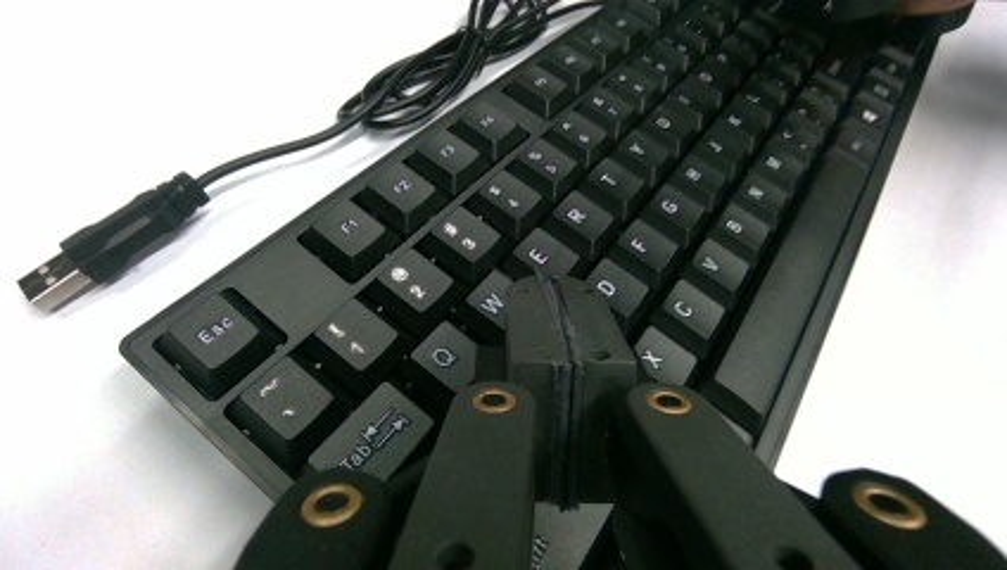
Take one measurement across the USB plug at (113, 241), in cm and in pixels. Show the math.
Actual span ≈ 1.3 cm
Endpoints: (101, 222), (129, 265)
Span in the image = sqrt((129 - 101)^2 + (265 - 222)^2) = 51 px
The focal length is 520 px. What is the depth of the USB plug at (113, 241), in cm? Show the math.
Depth = focal length * actual span / span in the image = 520 * 1.3 / 51 = 13.3 cm
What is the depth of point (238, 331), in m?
0.109
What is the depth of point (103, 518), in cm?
10.4
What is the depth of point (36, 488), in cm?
10.5
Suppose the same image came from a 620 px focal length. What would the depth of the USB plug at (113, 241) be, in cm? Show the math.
Depth = focal length * actual span / span in the image = 620 * 1.3 / 51 = 15.8 cm
